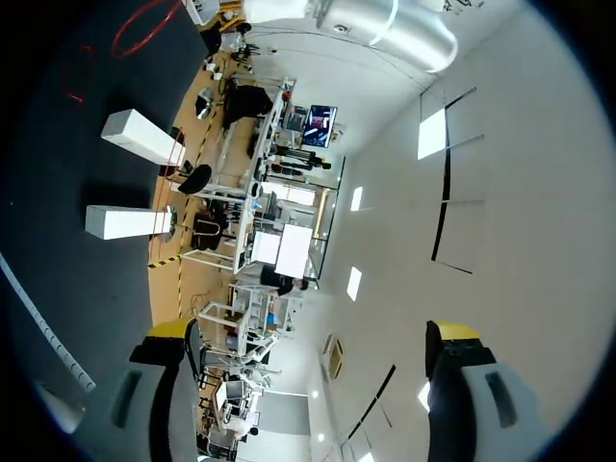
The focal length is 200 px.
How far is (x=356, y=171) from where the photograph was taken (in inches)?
216.46

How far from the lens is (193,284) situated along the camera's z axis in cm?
246.7

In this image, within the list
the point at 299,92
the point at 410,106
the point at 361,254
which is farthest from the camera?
the point at 361,254

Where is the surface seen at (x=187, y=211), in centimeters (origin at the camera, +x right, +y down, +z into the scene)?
(-145.3, -28.0, 201.1)

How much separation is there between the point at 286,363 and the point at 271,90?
6.29 meters

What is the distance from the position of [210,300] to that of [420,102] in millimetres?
4763

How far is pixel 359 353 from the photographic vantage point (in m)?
2.79

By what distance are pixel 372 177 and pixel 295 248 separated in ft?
8.74

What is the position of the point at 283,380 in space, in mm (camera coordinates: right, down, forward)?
(-891, 4370, 4930)

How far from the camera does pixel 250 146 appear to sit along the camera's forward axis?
3.79 metres

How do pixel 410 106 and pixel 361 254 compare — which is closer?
pixel 410 106

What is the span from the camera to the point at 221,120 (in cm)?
216.6

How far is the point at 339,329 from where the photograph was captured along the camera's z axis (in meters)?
4.05

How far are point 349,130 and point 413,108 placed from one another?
76.90 inches

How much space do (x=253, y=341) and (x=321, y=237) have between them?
3696 mm

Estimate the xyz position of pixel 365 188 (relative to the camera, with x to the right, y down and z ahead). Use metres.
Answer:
(1.204, -1.093, 4.496)

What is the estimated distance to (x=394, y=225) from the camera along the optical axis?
2.79m

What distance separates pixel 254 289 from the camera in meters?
4.51

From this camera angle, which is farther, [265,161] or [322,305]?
[322,305]

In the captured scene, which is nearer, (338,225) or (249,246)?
(249,246)

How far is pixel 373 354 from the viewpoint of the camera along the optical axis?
2.37 meters

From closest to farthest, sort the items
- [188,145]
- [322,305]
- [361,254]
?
[188,145]
[361,254]
[322,305]

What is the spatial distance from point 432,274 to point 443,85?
2.34 m
